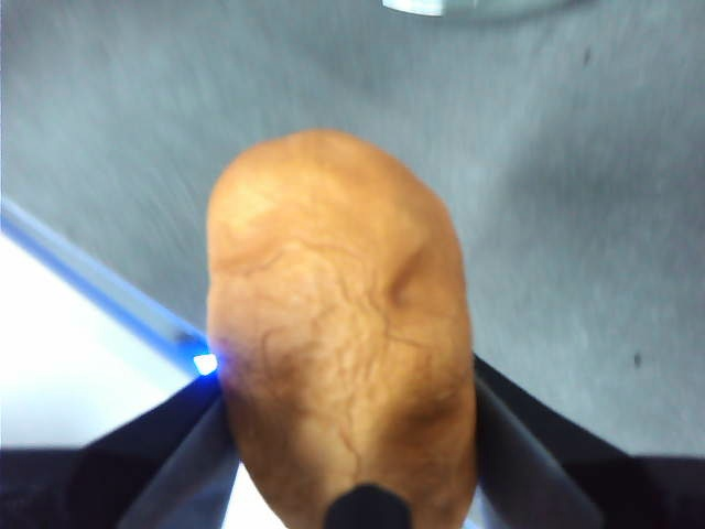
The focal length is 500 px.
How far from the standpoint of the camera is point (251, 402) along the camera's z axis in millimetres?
91

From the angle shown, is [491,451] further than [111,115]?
No

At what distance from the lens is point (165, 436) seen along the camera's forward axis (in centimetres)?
8.3

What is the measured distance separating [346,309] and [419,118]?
0.235 meters

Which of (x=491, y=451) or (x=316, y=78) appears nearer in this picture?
(x=491, y=451)

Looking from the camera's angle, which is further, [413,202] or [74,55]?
[74,55]

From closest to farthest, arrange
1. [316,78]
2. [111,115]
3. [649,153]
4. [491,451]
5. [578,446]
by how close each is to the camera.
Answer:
[578,446] < [491,451] < [649,153] < [316,78] < [111,115]

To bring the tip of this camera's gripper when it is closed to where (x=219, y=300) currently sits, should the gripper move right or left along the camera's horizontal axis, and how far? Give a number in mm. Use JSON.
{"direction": "left", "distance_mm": 25}

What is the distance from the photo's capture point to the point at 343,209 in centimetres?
8.5

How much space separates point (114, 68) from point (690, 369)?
39.3 cm

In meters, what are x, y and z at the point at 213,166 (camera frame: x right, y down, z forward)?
(-0.095, -0.061, 0.318)

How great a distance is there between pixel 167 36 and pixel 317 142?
11.23 inches

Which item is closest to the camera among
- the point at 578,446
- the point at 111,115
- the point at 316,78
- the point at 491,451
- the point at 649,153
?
the point at 578,446

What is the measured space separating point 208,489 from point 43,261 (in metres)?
0.307

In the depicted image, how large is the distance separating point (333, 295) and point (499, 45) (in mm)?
257

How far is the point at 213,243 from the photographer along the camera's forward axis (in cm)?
9.1

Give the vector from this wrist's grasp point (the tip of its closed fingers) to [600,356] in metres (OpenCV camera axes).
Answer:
(0.134, 0.026, 0.145)

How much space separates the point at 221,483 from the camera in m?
0.104

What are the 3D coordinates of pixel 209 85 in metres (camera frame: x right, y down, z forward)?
(-0.096, -0.113, 0.317)

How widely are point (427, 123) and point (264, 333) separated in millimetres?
236

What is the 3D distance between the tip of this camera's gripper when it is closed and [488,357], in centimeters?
17.5

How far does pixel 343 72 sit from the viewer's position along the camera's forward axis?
0.303 m

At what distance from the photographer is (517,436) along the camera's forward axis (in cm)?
9.3

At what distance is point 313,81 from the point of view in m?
0.306

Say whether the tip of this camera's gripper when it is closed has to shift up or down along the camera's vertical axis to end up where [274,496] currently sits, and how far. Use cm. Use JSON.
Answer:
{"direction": "down", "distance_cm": 1.7}

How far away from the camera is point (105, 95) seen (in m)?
0.329

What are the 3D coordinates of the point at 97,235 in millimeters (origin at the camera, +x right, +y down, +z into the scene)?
(-175, -18, 331)
